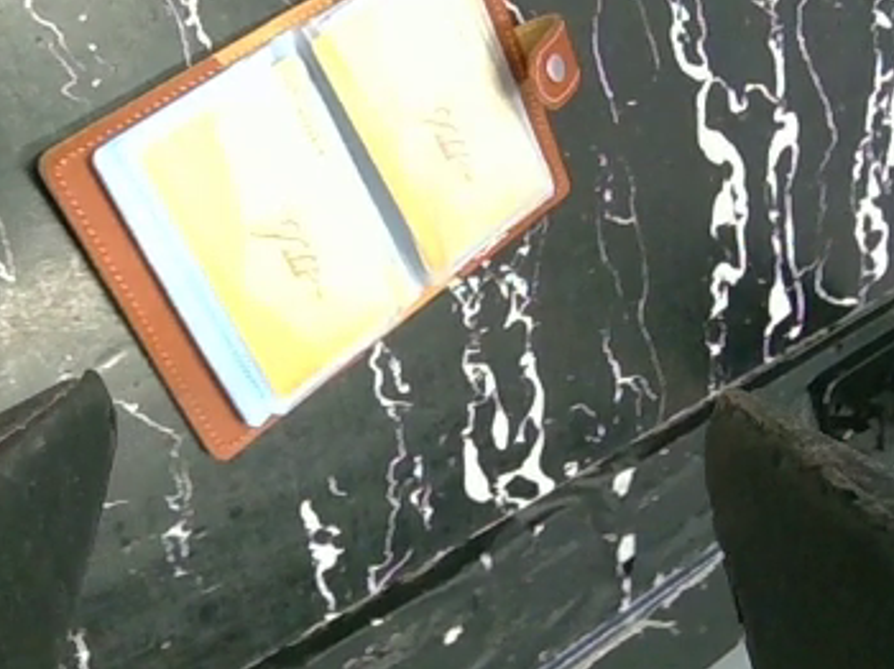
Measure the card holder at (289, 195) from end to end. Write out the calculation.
Real span ≈ 16.3 cm
Endpoints: (122, 313), (568, 43)
Apparent span = √((568 − 122)² + (313 − 43)²) = 521 px
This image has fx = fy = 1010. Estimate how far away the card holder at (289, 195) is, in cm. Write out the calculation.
Depth = focal length × real span / apparent span = 1010 × 16.3 / 521 = 31.6 cm
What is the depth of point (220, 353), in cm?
28.7
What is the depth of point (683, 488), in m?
0.432
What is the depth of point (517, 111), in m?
0.336
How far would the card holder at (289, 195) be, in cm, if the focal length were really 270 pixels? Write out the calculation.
Depth = focal length × real span / apparent span = 270 × 16.3 / 521 = 8.4 cm
